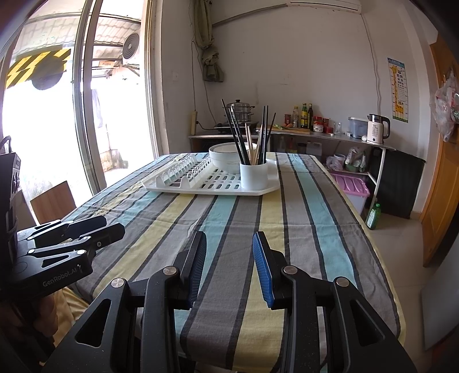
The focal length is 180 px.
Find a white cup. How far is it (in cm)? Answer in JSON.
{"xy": [254, 176], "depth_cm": 39.9}
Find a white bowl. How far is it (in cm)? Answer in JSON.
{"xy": [223, 155], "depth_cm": 48.3}
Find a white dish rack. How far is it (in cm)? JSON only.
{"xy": [208, 183], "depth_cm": 48.0}
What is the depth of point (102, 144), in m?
2.922
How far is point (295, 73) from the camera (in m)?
1.370
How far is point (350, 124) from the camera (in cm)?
124.1
